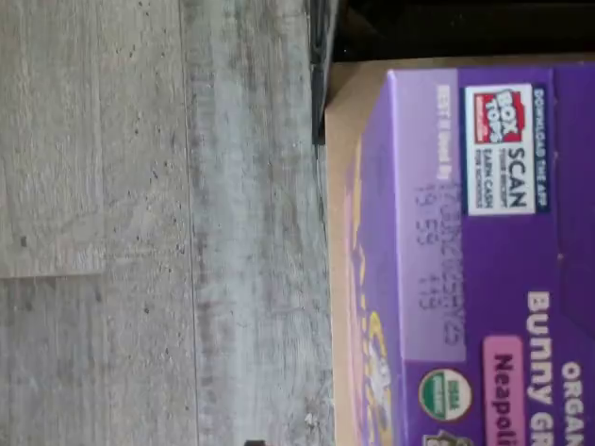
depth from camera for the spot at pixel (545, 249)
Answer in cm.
Around 11 centimetres.
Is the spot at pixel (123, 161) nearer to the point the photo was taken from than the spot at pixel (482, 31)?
No.
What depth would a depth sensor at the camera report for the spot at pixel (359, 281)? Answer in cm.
Around 18 centimetres.
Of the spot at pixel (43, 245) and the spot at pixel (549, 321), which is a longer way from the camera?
The spot at pixel (43, 245).
